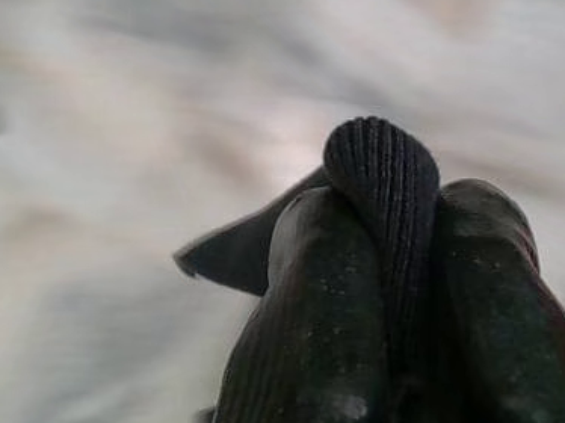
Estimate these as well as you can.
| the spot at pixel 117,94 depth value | 822 millimeters. |
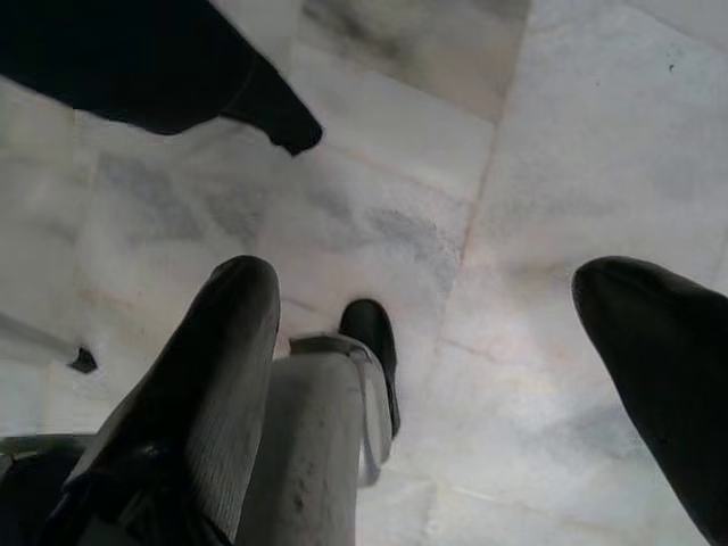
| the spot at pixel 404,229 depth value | 622 millimeters. |
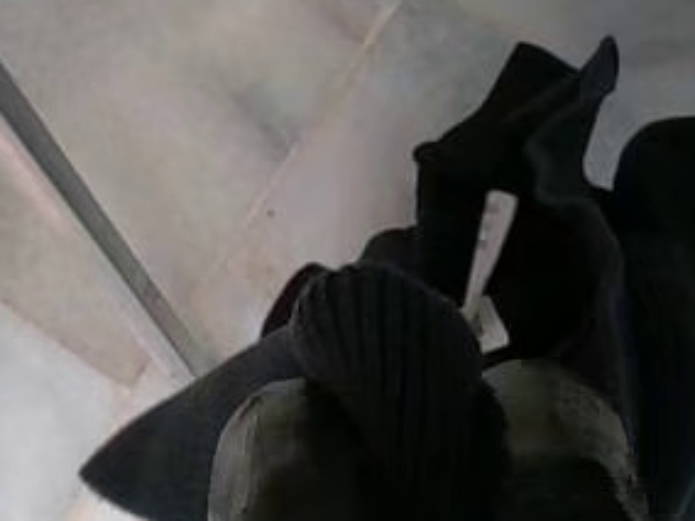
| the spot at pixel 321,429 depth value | 73 millimeters. |
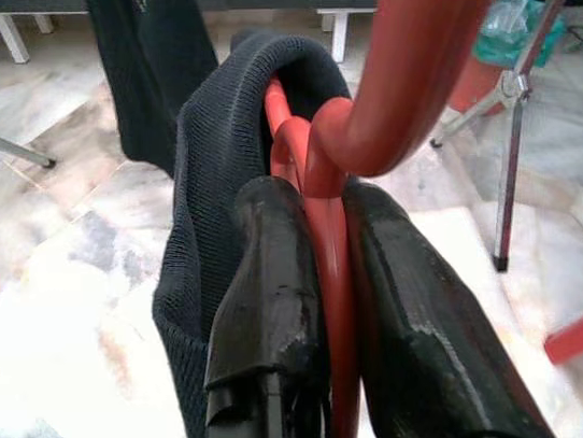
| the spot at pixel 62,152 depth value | 1195 millimeters. |
